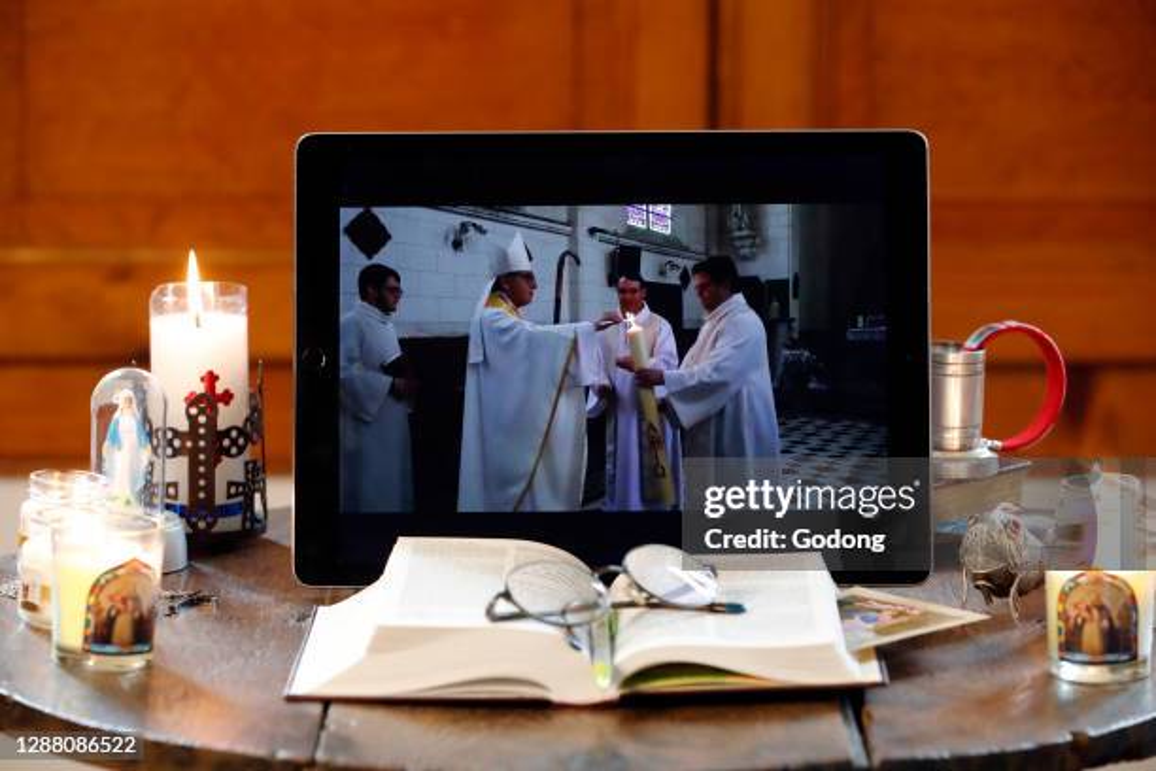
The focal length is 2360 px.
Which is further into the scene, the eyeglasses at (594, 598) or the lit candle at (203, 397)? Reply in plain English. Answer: Comparing the eyeglasses at (594, 598) with the lit candle at (203, 397), the object at greater depth is the lit candle.
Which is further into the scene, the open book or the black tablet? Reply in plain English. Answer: Comparing the open book with the black tablet, the object at greater depth is the black tablet.
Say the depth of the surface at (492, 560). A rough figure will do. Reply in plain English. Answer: The estimated depth of the surface at (492, 560) from the camera is 43 inches.
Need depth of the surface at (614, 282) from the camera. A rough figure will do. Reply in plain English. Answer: Looking through the camera, the surface at (614, 282) is about 46 inches away.
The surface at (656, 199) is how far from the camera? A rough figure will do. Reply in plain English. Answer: Relative to the camera, the surface at (656, 199) sits at a depth of 46 inches.
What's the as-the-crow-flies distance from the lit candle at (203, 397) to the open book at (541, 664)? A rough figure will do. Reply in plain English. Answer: The distance from the lit candle at (203, 397) to the open book at (541, 664) is 13 inches.
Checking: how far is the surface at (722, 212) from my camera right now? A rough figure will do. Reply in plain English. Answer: The surface at (722, 212) is at a depth of 46 inches.
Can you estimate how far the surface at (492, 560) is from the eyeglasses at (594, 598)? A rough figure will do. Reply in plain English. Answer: From the eyeglasses at (594, 598) to the surface at (492, 560) it is 3 inches.
